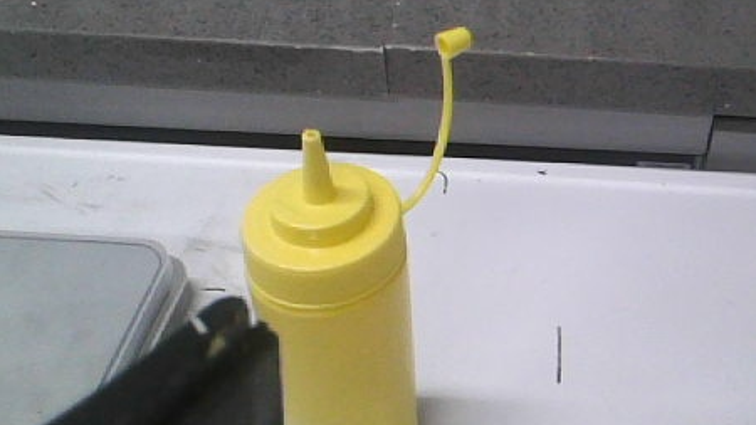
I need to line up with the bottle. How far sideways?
left: 0.068 m
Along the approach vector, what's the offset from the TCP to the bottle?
0.165 m
